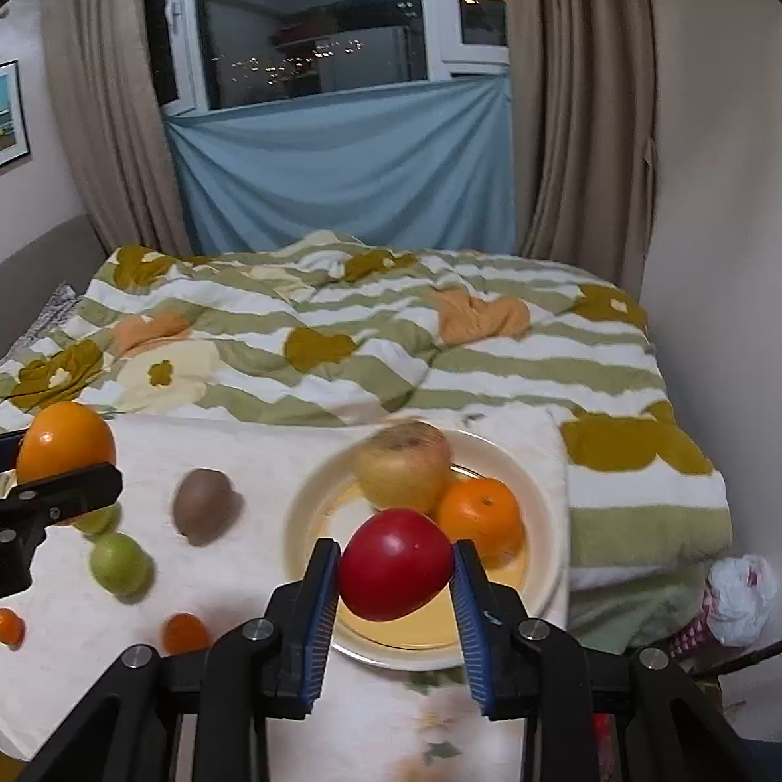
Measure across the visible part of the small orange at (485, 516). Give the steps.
True size: about 6.3 cm
Opposite edges: (445, 492), (523, 539)
Size in pixels = sqrt((523 - 445)^2 + (539 - 492)^2) = 91 px
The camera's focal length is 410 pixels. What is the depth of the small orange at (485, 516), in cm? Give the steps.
Distance = focal length * true size / size in pixels = 410 * 6.3 / 91 = 28.4 cm
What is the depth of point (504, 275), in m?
1.014
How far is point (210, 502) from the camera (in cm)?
30.3
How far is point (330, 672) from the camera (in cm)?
23.9
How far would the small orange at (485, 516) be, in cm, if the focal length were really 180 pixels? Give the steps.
Distance = focal length * true size / size in pixels = 180 * 6.3 / 91 = 12.5 cm
